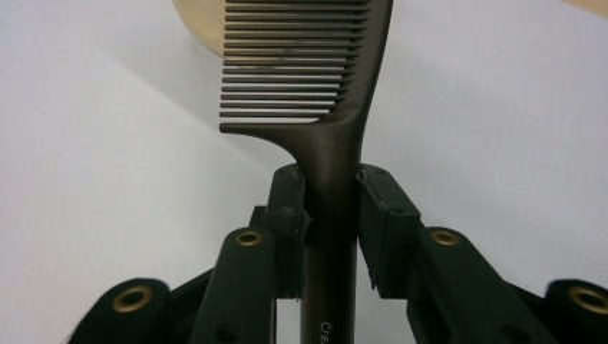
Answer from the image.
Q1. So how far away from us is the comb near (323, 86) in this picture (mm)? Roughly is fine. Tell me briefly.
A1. 82 millimeters, roughly.

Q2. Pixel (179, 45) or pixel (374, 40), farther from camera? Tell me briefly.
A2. Pixel (179, 45), by depth.

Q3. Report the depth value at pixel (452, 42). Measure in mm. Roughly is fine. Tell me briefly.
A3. 225 millimeters, roughly.

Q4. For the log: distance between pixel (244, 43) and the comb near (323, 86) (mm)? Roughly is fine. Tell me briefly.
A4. Looks like 24 millimeters.

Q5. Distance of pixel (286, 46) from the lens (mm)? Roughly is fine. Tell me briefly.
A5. About 82 millimeters from the camera.

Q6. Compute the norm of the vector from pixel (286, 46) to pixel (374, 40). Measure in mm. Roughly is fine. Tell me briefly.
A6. That's roughly 23 millimeters.

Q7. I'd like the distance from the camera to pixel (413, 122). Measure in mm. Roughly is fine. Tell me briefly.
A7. Roughly 203 millimeters from the viewpoint.

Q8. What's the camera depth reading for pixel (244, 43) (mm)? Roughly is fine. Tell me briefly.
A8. Roughly 83 millimeters.

